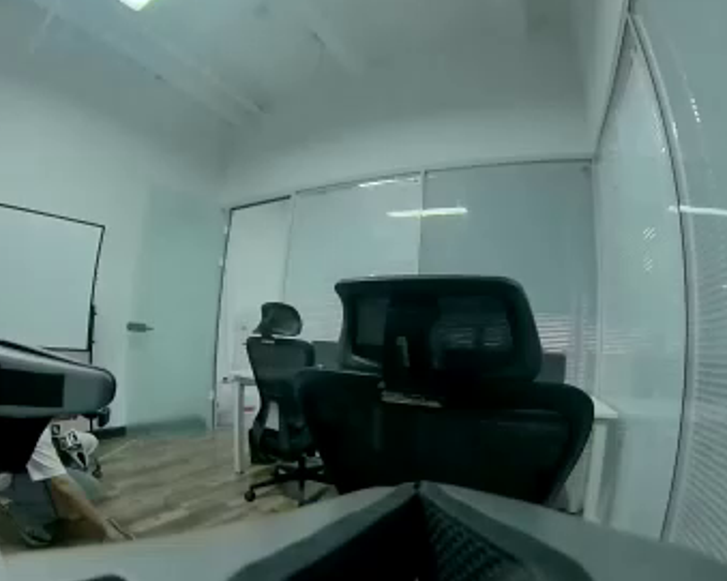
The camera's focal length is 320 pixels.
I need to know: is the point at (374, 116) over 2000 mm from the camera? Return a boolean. True
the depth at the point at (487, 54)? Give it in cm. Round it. That's 250 cm.
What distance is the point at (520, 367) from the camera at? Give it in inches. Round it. About 17 in.
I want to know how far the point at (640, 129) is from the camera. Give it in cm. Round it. It's about 101 cm away.
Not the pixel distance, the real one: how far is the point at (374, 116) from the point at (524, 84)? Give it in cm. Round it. ~137 cm
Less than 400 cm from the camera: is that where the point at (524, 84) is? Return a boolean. True
